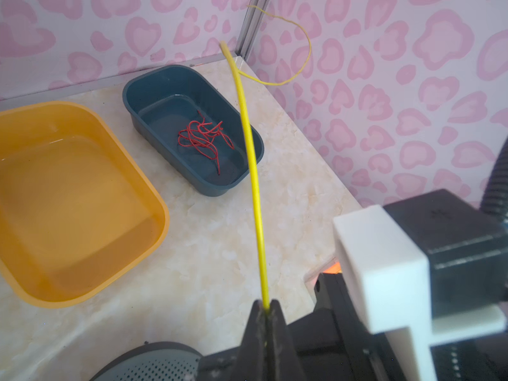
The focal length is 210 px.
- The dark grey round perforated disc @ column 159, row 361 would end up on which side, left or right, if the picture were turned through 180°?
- Right
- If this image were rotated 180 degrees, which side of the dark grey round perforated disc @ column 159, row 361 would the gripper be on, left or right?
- Left
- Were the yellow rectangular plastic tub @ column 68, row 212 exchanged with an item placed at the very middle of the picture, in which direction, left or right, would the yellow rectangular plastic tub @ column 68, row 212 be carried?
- Right
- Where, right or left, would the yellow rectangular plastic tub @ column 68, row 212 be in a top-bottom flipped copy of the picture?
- Left
